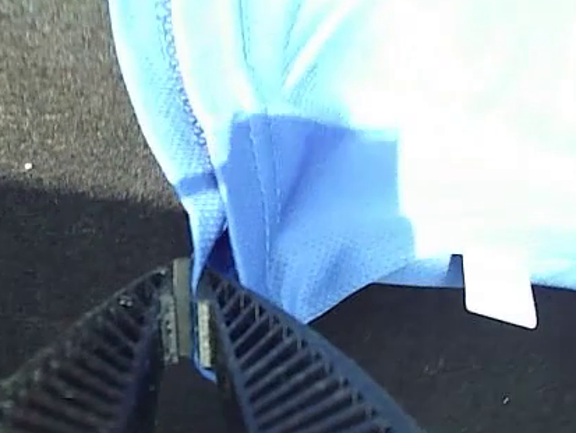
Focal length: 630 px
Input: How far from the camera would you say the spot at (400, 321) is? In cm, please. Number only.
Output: 23.8
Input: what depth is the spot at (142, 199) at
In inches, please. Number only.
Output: 8.0
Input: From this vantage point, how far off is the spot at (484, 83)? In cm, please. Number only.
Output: 18.9
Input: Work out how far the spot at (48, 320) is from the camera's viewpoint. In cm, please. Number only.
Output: 22.6
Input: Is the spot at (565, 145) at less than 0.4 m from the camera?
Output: Yes
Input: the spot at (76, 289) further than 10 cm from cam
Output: Yes
